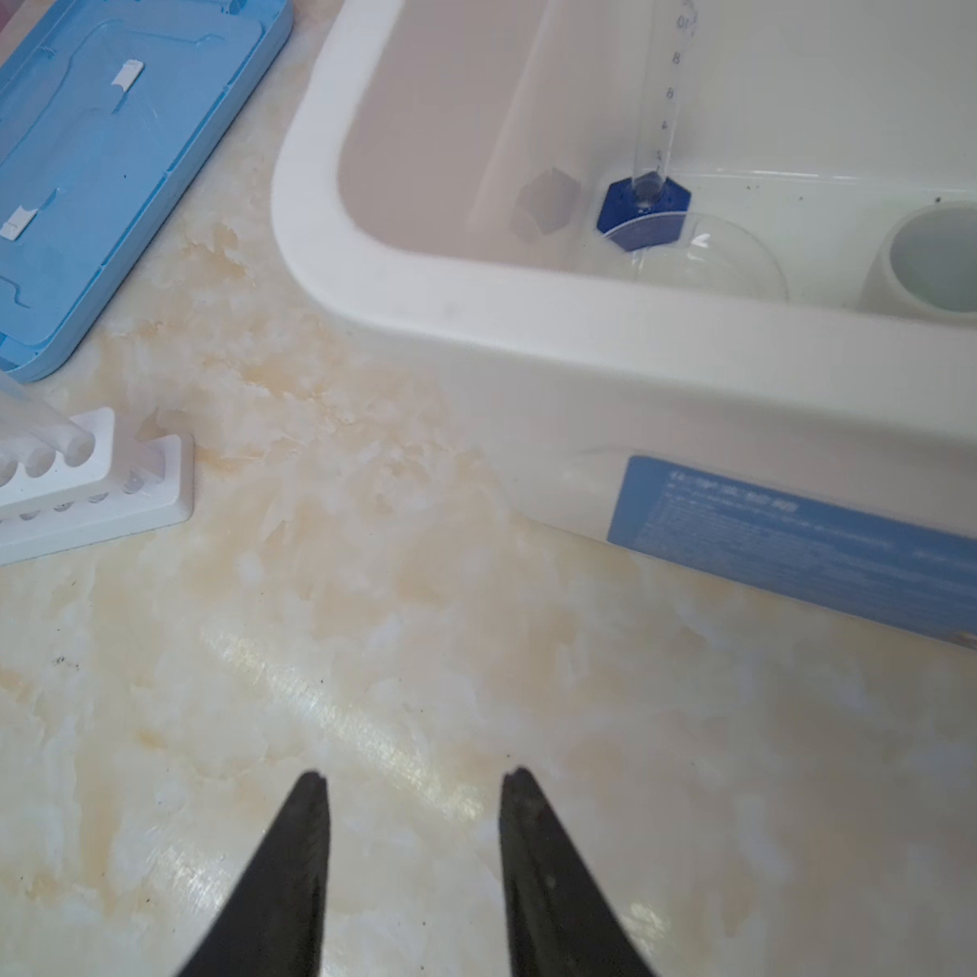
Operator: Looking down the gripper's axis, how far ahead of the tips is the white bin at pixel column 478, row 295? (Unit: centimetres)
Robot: 2
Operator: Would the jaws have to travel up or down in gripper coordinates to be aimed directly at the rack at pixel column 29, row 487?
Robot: down
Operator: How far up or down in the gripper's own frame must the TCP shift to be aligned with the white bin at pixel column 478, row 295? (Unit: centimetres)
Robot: 8 up
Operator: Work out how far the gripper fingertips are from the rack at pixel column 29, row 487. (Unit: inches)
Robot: 10
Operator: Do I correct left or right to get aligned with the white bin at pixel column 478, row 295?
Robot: right
